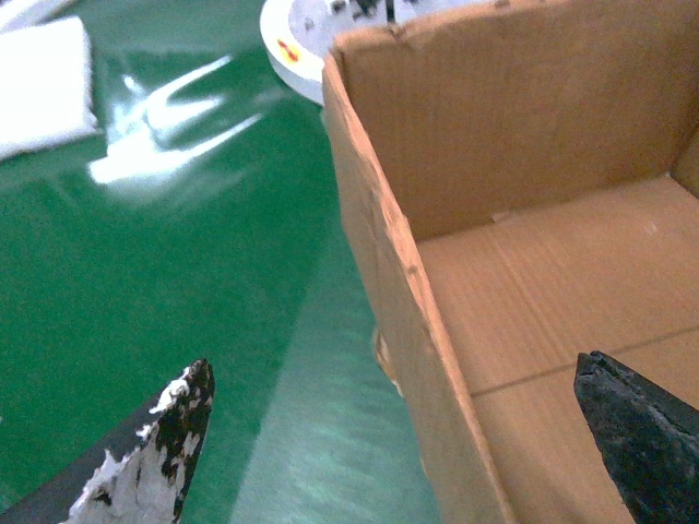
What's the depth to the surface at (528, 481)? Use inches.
Around 10.9 in.
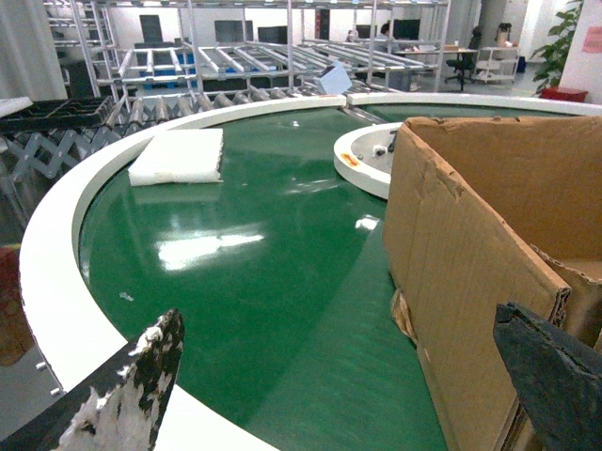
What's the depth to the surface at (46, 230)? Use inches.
Around 21.4 in.
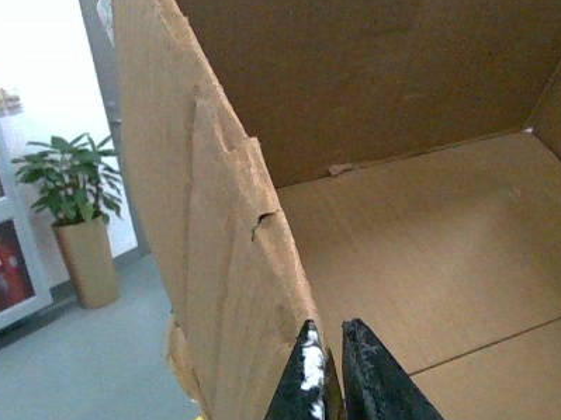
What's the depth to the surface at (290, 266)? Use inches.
Around 4.2 in.
